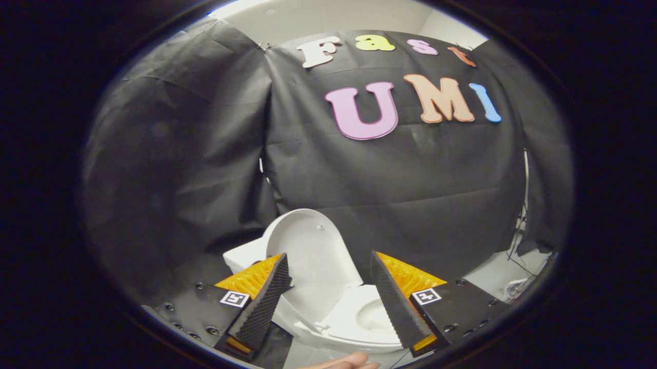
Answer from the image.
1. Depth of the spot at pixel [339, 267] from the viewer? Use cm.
51.6 cm
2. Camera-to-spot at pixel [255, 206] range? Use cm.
58.7 cm
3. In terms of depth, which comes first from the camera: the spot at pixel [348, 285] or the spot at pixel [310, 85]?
the spot at pixel [348, 285]
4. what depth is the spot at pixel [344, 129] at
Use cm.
66.0 cm
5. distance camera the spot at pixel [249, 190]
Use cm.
56.1 cm
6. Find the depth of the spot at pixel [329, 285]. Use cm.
44.5 cm
